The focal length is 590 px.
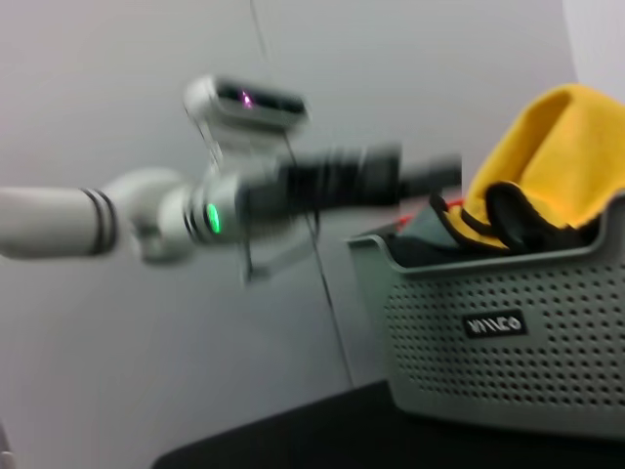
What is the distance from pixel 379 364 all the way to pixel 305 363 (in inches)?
3.69

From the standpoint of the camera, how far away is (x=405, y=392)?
591 millimetres

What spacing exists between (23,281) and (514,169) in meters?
0.548

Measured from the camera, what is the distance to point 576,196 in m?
0.527

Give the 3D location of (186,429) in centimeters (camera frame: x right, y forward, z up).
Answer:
(-15.8, 70.9, -23.0)

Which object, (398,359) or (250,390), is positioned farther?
(250,390)

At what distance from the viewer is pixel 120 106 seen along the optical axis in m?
0.673

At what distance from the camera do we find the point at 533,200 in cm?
51.8

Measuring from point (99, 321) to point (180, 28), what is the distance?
349 mm

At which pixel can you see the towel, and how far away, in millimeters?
(557,146), 560 millimeters

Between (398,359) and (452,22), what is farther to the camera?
(452,22)

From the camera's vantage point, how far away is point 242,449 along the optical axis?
2.126 feet

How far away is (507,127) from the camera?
0.761 meters

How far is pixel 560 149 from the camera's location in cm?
55.7

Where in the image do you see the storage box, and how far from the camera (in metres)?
(507, 343), 0.486 metres

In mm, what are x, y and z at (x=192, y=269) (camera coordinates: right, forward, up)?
(-149, 699, -39)

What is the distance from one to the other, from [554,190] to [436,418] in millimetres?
241

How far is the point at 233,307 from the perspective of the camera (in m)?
0.710
